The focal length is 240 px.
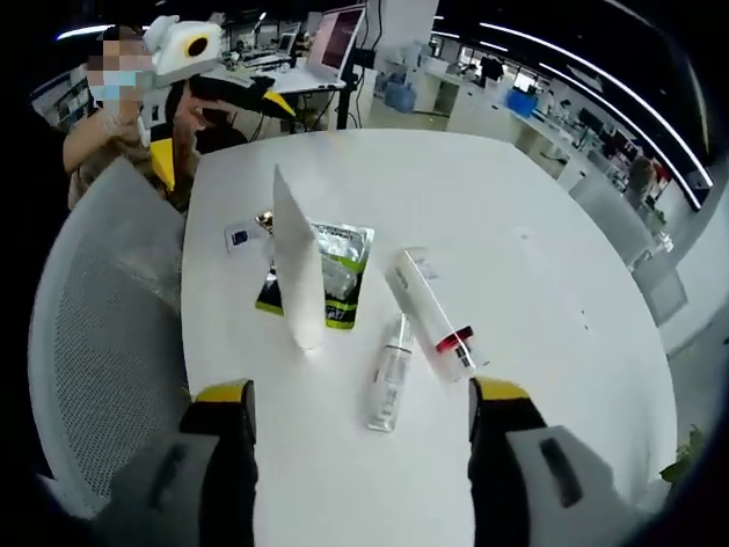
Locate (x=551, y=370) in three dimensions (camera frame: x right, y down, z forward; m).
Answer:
(0.269, 0.139, 0.255)

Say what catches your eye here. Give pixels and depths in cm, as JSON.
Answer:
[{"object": "red-capped tube", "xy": [432, 312], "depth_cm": 25.6}]

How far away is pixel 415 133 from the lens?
63.6 centimetres

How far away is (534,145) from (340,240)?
3136mm

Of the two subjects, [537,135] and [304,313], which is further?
[537,135]

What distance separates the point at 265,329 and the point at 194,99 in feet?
0.953

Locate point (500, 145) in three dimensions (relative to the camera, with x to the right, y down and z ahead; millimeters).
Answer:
(546, -516, 775)

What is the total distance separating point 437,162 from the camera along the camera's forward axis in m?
0.534

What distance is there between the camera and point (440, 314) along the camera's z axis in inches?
9.81

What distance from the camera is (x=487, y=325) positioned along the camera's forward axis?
0.288 metres

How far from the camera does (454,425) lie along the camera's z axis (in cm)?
20.9

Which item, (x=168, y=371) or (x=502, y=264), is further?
(x=502, y=264)

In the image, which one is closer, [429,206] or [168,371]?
[168,371]

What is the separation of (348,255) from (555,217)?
60.1 cm

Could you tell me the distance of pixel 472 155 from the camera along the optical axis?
61.5cm

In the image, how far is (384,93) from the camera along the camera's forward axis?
291.5cm

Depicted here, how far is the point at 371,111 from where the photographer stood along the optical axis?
8.897ft

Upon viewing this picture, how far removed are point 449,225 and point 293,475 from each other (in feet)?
1.352
